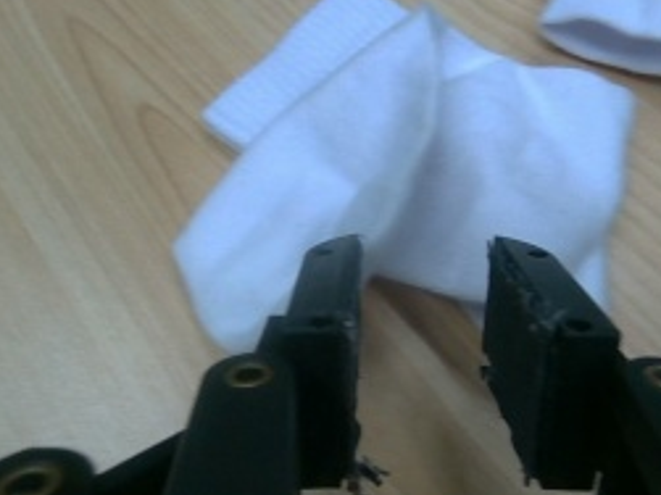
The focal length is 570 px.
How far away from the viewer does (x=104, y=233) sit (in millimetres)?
161

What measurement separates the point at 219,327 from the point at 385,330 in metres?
0.041

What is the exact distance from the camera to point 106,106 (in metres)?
0.182

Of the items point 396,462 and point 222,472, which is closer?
point 222,472

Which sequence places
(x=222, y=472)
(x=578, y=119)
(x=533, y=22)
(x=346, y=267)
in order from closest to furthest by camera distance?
(x=222, y=472)
(x=346, y=267)
(x=578, y=119)
(x=533, y=22)

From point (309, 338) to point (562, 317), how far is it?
3.4 cm

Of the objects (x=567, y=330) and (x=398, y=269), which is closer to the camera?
(x=567, y=330)

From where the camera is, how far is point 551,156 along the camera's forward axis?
0.473 ft

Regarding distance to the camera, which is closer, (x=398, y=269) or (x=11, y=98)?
(x=398, y=269)

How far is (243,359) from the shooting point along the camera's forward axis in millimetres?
74

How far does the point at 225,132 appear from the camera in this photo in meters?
0.170

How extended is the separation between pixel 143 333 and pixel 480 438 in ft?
0.283

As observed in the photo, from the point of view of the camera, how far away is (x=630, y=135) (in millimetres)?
161

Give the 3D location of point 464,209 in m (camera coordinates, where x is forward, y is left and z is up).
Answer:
(0.130, -0.031, 0.009)

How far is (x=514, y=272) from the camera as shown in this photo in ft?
0.293

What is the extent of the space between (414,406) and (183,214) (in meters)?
0.082

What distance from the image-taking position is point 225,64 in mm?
186

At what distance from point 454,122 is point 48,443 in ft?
0.401

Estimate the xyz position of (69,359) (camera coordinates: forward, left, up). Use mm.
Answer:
(146, 64, -28)

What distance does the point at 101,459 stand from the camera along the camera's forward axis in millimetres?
134

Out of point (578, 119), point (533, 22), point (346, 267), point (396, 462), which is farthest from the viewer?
point (533, 22)

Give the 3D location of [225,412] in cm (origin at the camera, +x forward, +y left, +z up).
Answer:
(6.4, 1.2, -1.8)

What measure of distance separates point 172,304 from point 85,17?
0.375 ft
